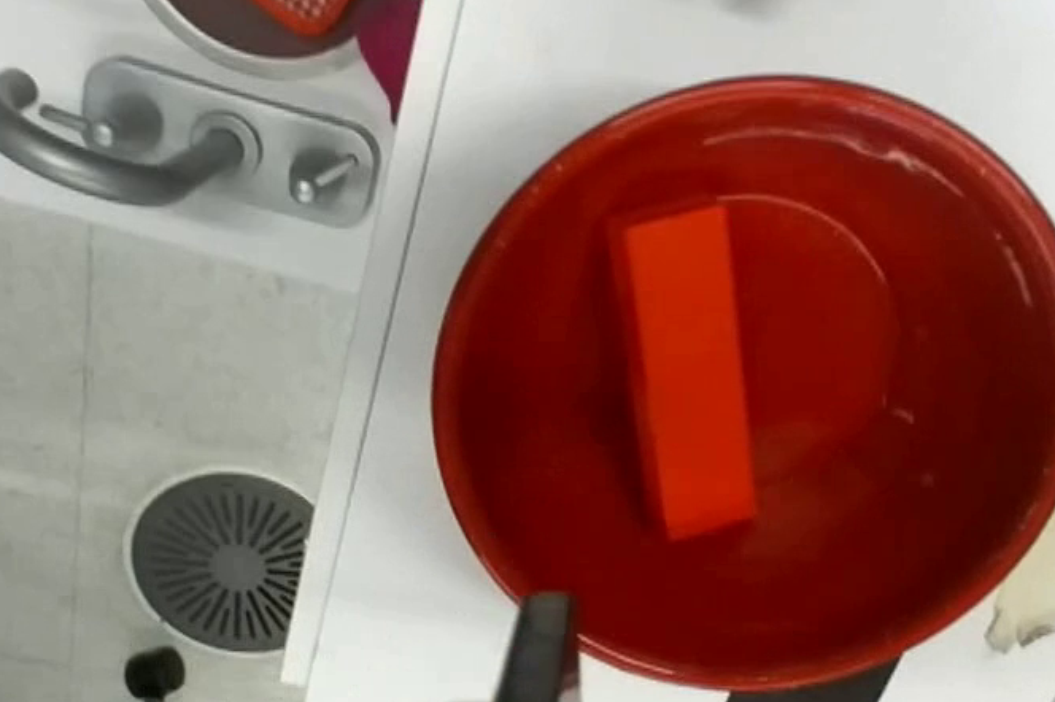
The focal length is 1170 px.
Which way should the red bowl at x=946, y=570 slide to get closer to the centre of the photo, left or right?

left

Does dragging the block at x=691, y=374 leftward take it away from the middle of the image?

no

